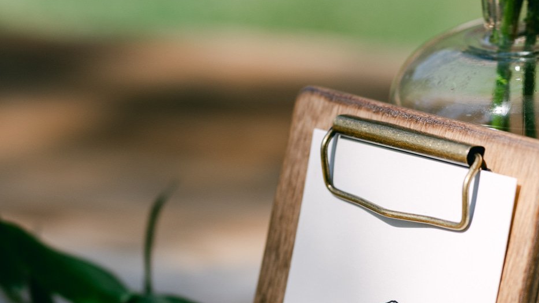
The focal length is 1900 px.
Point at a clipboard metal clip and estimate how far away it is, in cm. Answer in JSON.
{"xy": [415, 148], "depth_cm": 59.9}
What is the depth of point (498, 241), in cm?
57.7
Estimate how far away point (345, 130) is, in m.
0.617
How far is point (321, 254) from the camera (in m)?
0.621
